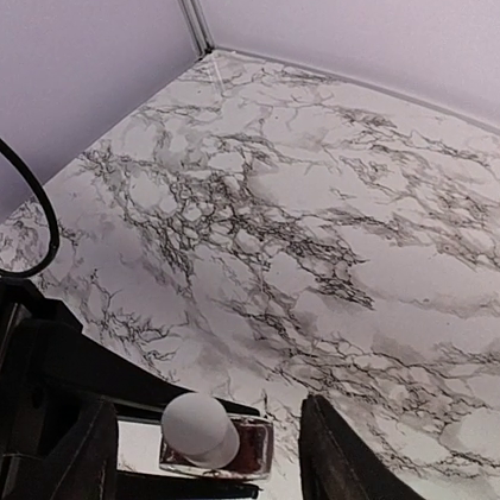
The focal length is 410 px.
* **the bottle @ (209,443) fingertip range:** 0.8 cm.
